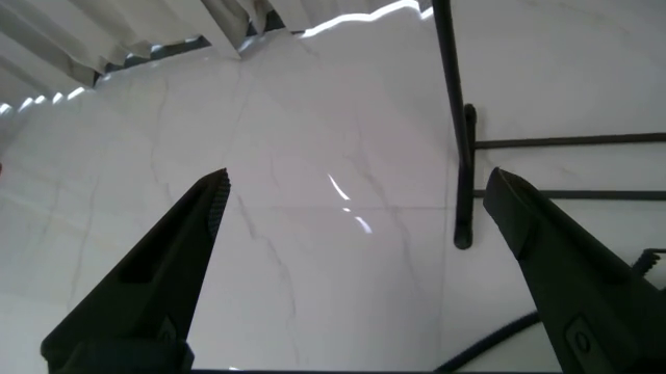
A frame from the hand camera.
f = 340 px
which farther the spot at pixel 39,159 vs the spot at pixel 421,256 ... The spot at pixel 39,159.
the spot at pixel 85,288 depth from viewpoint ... 1.180 meters.
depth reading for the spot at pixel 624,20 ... 0.902 meters.
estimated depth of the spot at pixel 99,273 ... 1.192 meters.
